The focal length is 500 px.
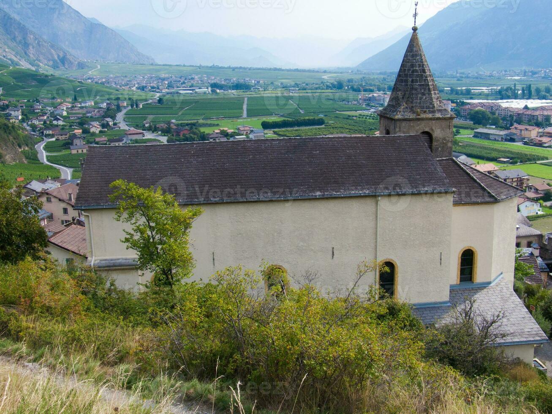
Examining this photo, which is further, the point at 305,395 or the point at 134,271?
the point at 134,271

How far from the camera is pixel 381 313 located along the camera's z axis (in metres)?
13.1

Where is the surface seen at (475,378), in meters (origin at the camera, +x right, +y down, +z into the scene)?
(6.05, 5.20, 15.02)

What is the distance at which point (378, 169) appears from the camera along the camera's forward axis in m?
18.5

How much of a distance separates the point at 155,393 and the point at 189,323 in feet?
9.56

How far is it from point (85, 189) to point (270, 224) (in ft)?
22.0

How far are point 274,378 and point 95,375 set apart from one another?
3.22m

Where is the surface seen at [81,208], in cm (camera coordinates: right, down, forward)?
(-675, 7, 1717)

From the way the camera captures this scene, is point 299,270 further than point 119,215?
Yes

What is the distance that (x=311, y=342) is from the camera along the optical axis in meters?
8.73

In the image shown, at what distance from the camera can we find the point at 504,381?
14484mm

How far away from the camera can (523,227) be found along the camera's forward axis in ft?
199

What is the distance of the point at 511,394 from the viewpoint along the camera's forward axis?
12.4 metres

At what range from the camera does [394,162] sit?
18.8 meters

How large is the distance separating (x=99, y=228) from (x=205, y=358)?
29.6ft

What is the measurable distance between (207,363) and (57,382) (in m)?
3.19

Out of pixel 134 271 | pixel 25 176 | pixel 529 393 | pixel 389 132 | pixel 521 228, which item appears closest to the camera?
pixel 529 393

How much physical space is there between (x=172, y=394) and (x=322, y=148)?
506 inches

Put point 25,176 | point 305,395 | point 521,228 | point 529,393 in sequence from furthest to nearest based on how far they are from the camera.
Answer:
point 25,176 → point 521,228 → point 529,393 → point 305,395

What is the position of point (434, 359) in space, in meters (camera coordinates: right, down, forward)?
(4.60, 4.42, 14.36)

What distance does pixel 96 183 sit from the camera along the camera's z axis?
58.3 feet

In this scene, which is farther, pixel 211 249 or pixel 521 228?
pixel 521 228

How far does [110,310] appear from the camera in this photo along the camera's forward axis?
14203 mm
